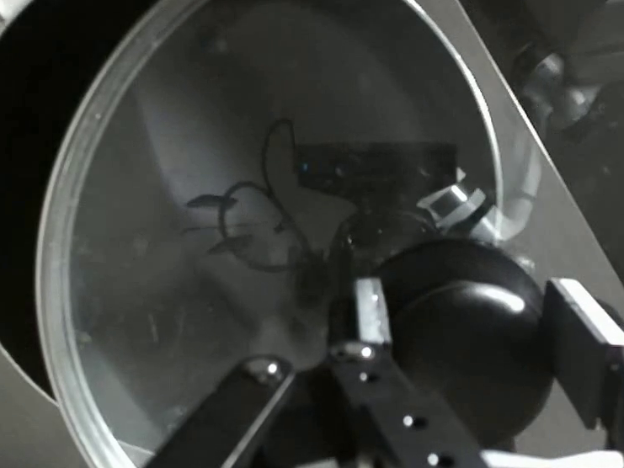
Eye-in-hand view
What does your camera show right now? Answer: Dark gripper fingers are at a round black knob on a large, clear, rimmed disc that looks like a glass lid, with reflections on its surface.
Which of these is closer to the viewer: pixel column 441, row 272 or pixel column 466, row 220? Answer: pixel column 441, row 272
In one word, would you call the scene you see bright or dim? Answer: Dim
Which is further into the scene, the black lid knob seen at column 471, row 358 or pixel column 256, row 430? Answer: the black lid knob seen at column 471, row 358
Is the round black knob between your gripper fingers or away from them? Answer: Between the fingers
